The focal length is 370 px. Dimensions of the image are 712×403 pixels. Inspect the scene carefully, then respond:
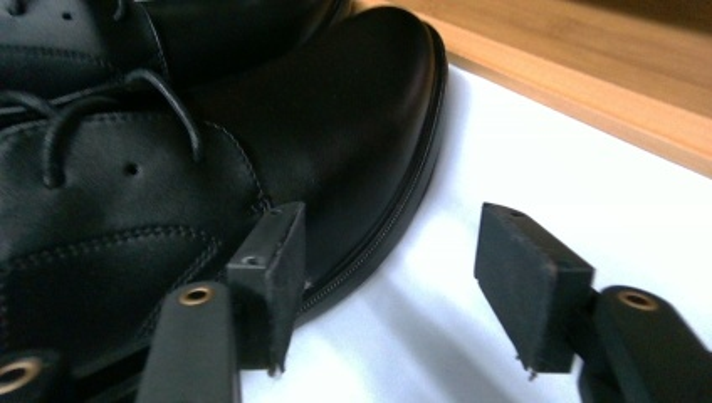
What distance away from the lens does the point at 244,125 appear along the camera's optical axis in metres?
0.131

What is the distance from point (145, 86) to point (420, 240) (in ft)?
0.395

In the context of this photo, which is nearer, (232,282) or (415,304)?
(232,282)

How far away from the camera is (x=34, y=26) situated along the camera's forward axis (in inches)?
6.17

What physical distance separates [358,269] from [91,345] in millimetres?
89

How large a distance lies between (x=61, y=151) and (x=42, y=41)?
0.094m

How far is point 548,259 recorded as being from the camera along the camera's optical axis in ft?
0.228

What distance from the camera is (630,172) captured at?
0.505 ft

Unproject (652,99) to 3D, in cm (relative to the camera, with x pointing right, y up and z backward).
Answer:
(13.5, 4.6, -16.5)

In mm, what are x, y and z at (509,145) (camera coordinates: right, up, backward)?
(74, 27, -175)

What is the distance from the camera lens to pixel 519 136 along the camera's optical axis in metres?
0.177

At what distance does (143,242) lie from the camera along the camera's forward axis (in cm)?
10.9

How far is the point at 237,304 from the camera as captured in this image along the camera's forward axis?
0.228 ft

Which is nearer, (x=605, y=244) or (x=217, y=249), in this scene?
(x=217, y=249)

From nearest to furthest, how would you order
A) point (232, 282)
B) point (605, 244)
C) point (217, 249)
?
point (232, 282)
point (217, 249)
point (605, 244)

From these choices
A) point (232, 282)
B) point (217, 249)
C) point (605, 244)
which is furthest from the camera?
point (605, 244)

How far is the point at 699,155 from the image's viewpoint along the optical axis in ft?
0.478

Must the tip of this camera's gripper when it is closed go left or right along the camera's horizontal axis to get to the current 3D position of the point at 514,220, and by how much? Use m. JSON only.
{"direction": "right", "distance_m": 0.029}

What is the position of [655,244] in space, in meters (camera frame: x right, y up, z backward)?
(0.113, -0.016, -0.137)

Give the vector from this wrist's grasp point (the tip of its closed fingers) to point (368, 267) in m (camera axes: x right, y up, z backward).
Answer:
(-0.003, -0.021, -0.040)

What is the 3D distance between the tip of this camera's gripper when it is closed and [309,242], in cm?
2.6

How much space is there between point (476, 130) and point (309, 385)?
14.1cm

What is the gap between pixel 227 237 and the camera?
0.328 feet

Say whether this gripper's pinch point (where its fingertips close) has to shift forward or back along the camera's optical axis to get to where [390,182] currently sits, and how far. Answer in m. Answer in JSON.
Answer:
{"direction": "forward", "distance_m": 0.043}

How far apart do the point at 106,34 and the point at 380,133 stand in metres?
0.136

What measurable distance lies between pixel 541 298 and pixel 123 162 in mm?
117
